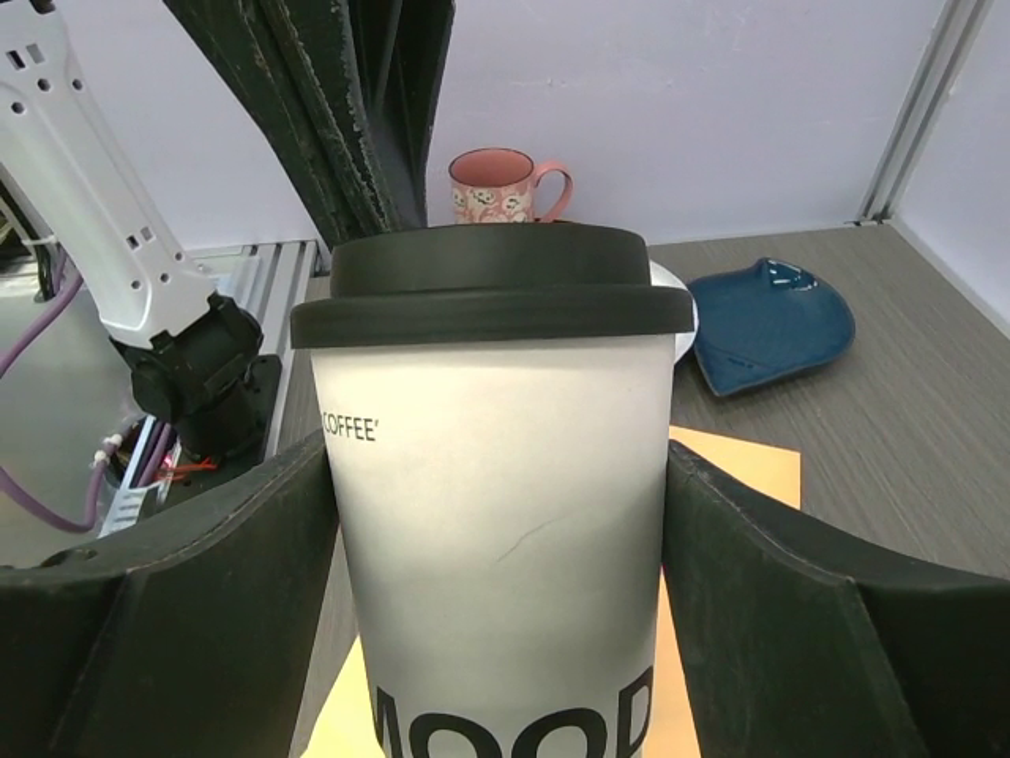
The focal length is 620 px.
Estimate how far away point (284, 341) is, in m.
0.635
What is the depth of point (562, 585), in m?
0.112
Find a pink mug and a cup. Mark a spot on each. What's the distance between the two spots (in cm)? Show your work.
Pink mug: pixel (496, 180), depth ≈ 64.4 cm
Cup: pixel (496, 417), depth ≈ 10.3 cm
Gap in the image plane ≈ 21.2 cm
Depth gap = 64.4 - 10.3 = 54.1 cm
Straight-line distance = sqrt(gap in the image plane^2 + depth gap^2) = sqrt(21.2^2 + 54.1^2) = 58.1 cm
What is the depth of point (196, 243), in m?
0.751
